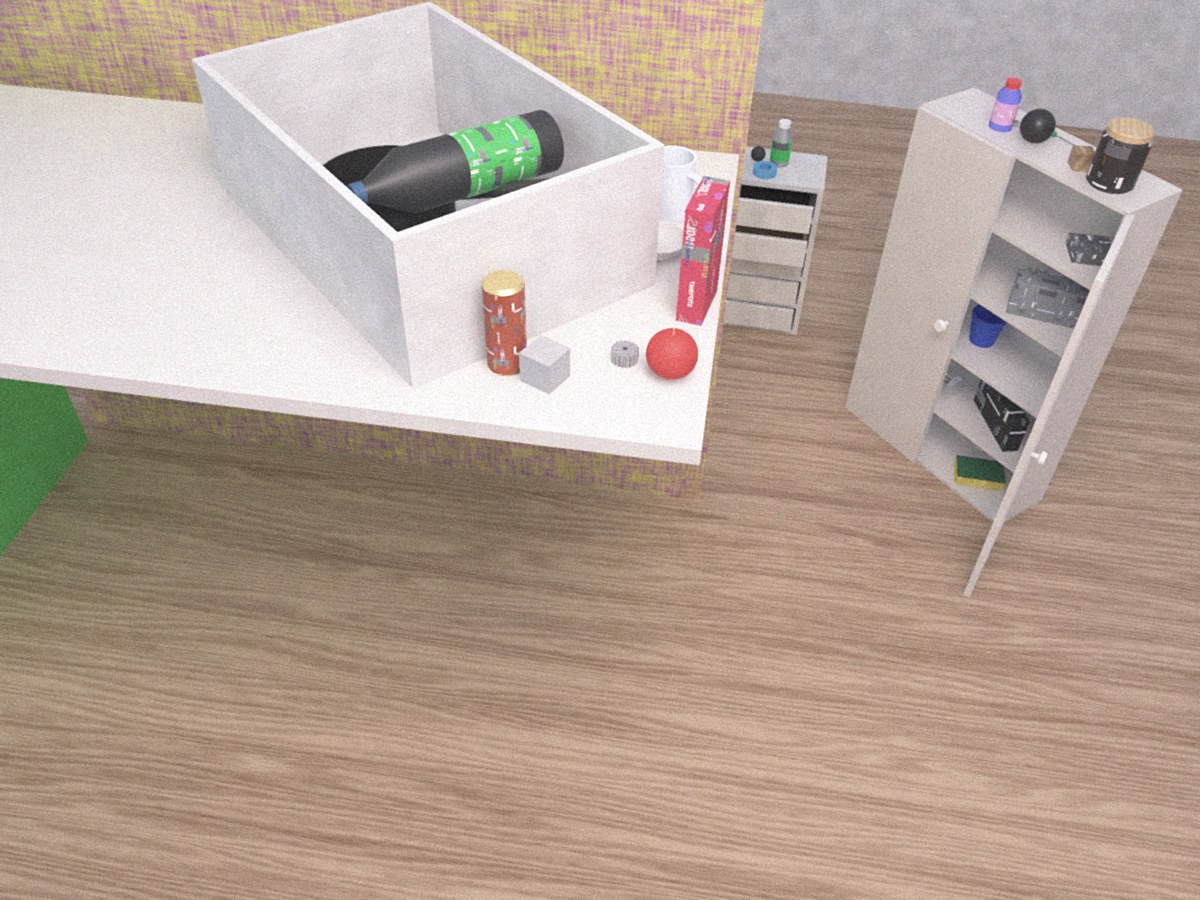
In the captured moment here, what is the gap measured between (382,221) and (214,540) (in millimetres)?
1418

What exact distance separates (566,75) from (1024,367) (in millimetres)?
1244

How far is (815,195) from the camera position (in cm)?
282.4

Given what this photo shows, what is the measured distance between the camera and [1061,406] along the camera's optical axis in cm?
224.4

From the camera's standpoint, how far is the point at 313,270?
1457mm

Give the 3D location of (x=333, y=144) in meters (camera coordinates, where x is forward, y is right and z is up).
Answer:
(1.718, -0.442, 0.507)

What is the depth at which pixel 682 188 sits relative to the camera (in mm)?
1577

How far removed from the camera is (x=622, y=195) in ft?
4.453

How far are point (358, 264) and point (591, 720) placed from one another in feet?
3.674

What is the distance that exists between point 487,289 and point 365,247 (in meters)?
0.155

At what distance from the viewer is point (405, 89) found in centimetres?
174.3

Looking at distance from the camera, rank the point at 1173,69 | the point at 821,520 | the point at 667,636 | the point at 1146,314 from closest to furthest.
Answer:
1. the point at 667,636
2. the point at 821,520
3. the point at 1146,314
4. the point at 1173,69

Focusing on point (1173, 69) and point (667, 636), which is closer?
point (667, 636)

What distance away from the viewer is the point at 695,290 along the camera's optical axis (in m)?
1.397

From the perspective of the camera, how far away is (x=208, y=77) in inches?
58.43

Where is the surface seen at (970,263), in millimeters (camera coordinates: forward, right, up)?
(2217, 793, 399)

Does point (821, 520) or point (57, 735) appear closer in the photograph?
point (57, 735)
